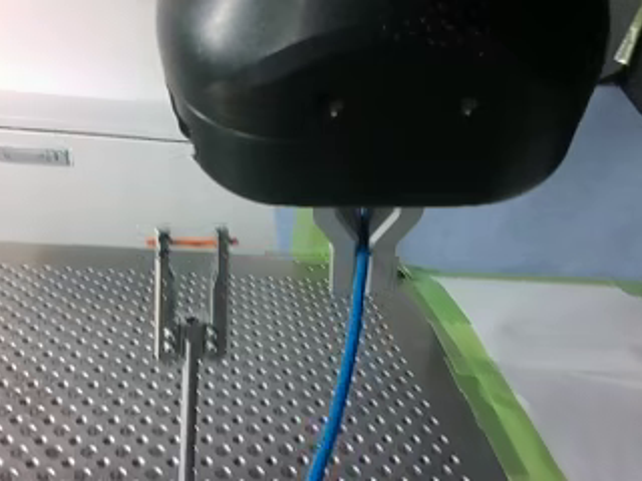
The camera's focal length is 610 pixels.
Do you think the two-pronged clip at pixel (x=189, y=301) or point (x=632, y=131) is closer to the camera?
The two-pronged clip at pixel (x=189, y=301) is nearer the lens.

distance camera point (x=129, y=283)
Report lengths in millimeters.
589 millimeters or so.

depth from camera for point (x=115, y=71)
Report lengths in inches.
Approximately 50.4 inches.

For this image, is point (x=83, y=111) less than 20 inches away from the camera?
nope

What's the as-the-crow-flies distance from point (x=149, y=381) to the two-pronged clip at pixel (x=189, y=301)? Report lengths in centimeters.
It's about 13.5 centimeters.

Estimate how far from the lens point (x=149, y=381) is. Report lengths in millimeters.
Roughly 440 millimeters.

